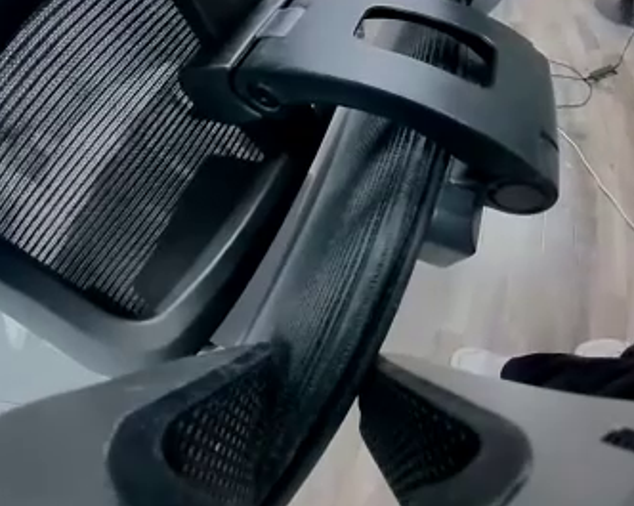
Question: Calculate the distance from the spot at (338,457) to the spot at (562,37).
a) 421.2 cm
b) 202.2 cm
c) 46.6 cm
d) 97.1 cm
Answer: b) 202.2 cm

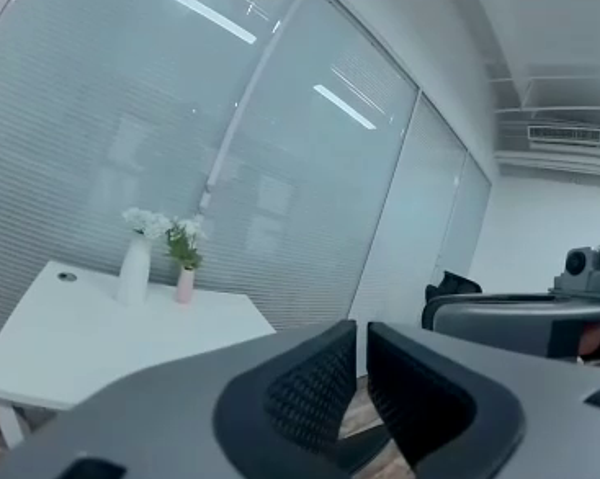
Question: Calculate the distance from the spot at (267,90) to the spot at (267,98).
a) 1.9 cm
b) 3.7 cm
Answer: b) 3.7 cm

